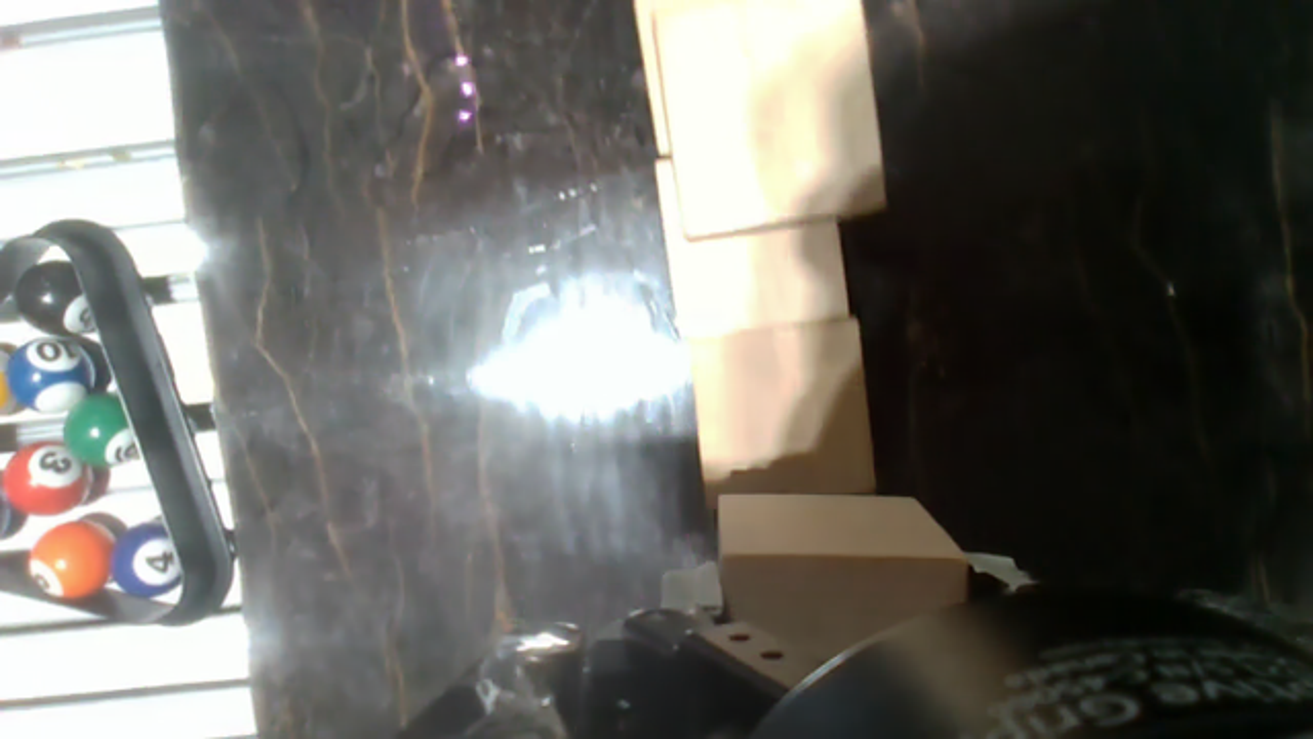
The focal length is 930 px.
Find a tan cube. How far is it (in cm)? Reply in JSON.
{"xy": [776, 376], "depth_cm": 26.4}
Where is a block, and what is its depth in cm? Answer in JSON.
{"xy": [768, 89], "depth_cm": 21.3}
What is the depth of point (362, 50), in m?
0.310
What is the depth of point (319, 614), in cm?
32.3
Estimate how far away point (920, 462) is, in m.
0.313
